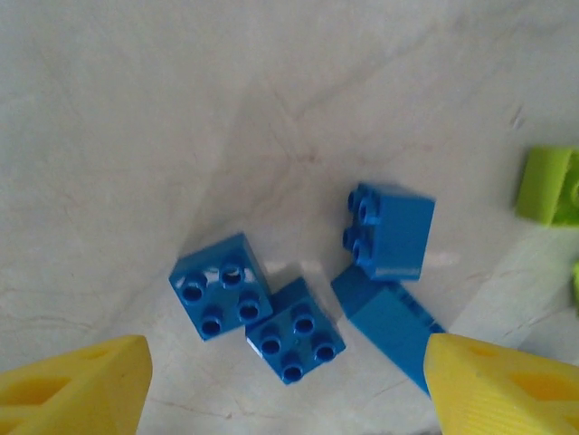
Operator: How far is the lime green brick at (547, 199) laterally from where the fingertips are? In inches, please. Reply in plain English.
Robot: The sideways correction needed to align the end effector with the lime green brick at (547, 199) is 4.1in to the right.
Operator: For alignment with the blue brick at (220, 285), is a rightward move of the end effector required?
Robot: no
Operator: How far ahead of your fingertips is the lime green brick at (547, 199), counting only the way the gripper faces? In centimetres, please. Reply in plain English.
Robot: Along where the gripper points, the separation between its tips and the lime green brick at (547, 199) is 6.2cm.
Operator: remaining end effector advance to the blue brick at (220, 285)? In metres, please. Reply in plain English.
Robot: Depth-wise, along the approach, the blue brick at (220, 285) lies in front of the fingers by 0.044m.
